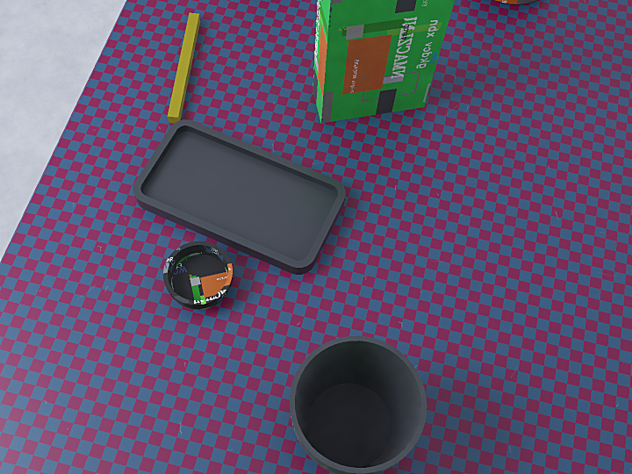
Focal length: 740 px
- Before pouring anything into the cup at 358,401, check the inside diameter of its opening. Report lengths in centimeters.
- 8 cm
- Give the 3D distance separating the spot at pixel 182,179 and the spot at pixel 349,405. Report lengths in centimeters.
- 23 cm
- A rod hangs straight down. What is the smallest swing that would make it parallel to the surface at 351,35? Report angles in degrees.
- 0 degrees
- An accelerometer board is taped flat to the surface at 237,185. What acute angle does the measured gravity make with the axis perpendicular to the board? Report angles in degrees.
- 0 degrees
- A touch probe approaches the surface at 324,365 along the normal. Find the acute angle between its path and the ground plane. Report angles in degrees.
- 7 degrees
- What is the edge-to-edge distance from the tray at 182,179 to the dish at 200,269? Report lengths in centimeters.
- 1 cm
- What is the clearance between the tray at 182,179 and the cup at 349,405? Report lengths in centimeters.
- 8 cm
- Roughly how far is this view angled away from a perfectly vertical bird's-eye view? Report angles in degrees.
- 26 degrees
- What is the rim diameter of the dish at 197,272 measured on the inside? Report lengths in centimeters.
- 5 cm
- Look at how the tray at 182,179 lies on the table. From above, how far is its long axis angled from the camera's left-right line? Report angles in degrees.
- 24 degrees
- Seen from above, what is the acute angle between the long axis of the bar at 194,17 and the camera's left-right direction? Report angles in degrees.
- 85 degrees
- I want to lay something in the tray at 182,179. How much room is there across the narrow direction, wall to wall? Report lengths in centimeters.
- 7 cm
